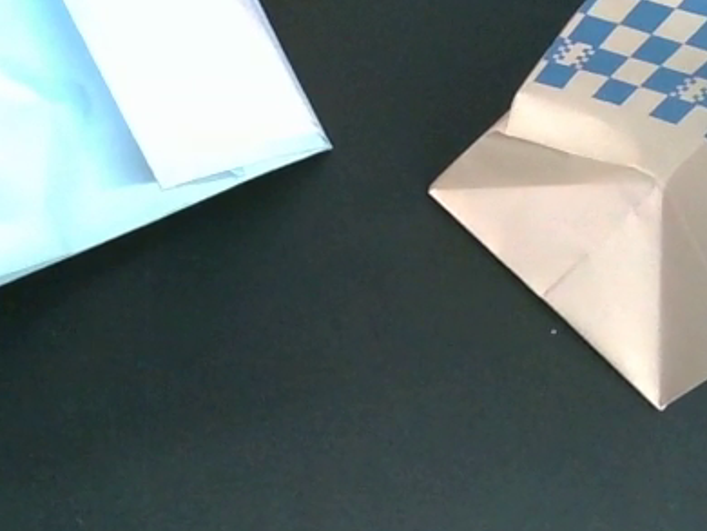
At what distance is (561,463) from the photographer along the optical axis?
31.6 centimetres

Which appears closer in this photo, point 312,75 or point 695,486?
point 695,486

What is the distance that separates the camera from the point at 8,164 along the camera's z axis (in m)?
0.287

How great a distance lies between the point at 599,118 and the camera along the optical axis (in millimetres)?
281

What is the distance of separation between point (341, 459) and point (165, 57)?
18.4 centimetres

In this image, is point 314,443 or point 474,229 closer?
point 314,443

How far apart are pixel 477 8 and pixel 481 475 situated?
0.260 meters

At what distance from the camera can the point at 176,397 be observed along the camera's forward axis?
296 mm

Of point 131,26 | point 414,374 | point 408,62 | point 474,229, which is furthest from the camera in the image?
point 408,62

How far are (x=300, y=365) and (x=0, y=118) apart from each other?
162mm

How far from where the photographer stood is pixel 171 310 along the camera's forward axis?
1.019 feet

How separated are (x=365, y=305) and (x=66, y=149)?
5.79 inches

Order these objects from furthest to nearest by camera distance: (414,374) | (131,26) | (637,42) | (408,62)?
(408,62) > (414,374) > (131,26) > (637,42)

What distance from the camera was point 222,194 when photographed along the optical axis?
0.338m

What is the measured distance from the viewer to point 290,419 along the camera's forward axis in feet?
0.987

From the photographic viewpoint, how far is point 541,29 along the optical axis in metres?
0.418

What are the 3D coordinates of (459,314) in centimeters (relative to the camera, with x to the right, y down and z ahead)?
(4.9, 2.3, 33.6)

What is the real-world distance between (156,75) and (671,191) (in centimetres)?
21.6

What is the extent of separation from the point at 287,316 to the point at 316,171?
0.077 metres

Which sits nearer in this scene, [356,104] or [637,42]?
[637,42]

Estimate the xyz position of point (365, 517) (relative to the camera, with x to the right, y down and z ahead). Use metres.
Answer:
(0.005, 0.105, 0.290)

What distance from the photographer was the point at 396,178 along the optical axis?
1.182ft

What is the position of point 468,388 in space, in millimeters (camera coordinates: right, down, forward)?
(52, 56, 322)
